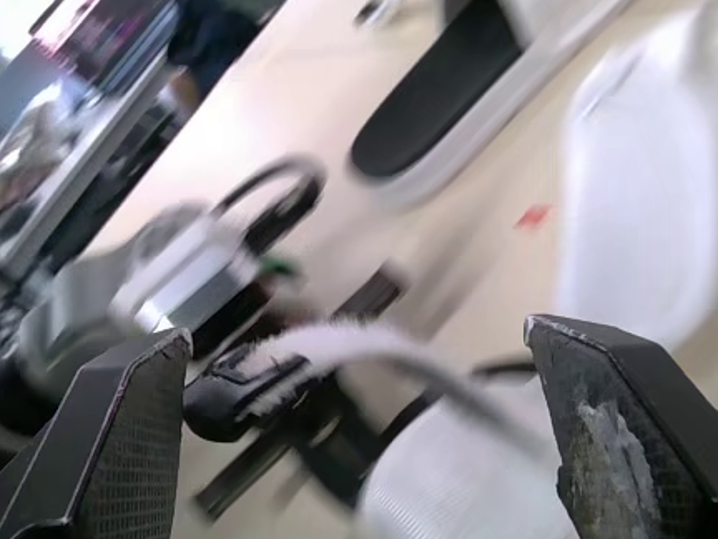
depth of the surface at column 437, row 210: 353 millimeters
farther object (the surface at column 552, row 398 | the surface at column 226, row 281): the surface at column 226, row 281
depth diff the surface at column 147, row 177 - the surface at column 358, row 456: 529 millimeters
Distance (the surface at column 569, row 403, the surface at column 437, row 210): 268 millimeters
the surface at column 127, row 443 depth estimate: 72 millimeters
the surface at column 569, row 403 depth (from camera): 90 millimeters
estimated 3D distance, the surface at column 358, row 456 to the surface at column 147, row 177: 614 millimeters
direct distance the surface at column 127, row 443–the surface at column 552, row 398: 61 millimeters
